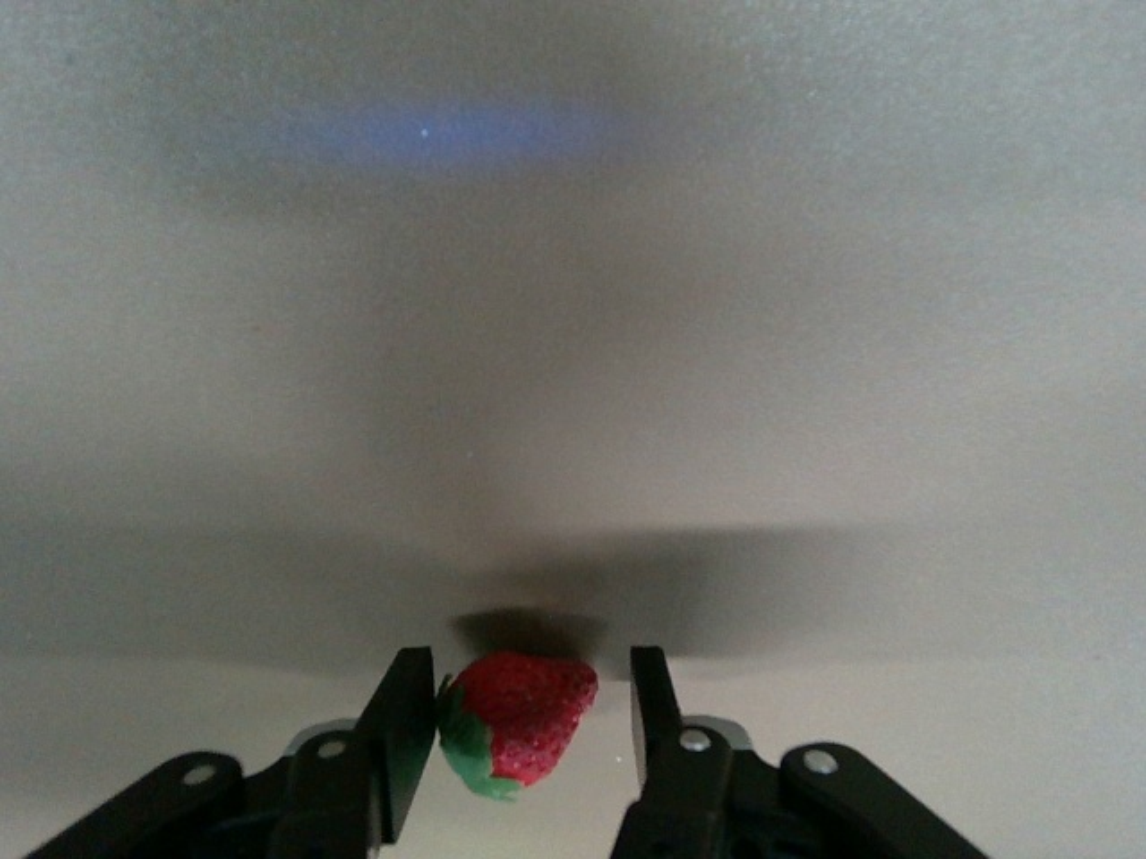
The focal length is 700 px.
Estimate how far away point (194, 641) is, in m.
0.169
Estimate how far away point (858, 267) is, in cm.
11.8
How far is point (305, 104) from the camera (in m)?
0.108
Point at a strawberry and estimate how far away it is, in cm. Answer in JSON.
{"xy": [511, 711], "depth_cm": 14.7}
